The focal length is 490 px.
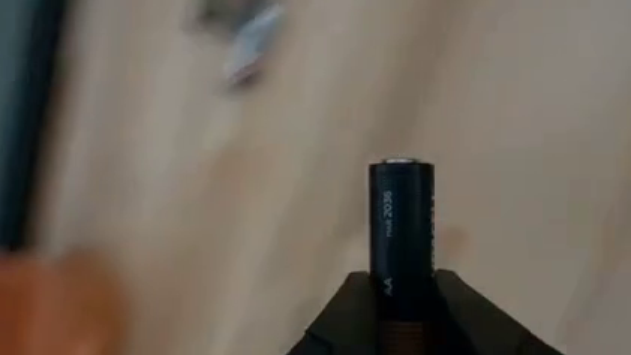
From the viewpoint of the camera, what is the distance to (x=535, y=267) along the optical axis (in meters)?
0.253

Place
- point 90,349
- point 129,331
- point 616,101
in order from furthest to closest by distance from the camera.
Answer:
point 129,331
point 90,349
point 616,101

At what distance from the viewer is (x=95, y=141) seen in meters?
0.375

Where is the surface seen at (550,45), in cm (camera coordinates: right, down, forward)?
(12.3, -6.9, 24.8)

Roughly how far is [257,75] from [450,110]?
0.125 metres

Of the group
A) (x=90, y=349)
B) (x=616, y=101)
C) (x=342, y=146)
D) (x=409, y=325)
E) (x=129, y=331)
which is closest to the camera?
(x=409, y=325)

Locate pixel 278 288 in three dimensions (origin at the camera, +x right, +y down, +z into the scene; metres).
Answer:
(-0.024, 0.073, 0.317)

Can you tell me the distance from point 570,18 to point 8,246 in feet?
1.390

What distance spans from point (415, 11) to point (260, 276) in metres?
0.190

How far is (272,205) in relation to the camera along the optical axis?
31.7 centimetres

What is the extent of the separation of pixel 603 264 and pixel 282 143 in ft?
0.648

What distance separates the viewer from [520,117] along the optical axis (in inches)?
10.03

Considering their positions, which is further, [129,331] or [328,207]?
[129,331]

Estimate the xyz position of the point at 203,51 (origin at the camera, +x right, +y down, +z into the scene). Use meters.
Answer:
(-0.074, -0.083, 0.334)

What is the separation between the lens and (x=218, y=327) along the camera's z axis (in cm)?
33.7

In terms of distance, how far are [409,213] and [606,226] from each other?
19.8cm

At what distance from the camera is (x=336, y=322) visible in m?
0.076

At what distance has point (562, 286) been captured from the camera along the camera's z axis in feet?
0.812

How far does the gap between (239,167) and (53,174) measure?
0.168 metres

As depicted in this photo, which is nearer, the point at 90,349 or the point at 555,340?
the point at 555,340

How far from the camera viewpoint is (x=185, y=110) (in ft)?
1.121

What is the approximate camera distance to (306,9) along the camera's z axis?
30.3 cm

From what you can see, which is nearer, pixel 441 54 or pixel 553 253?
pixel 553 253
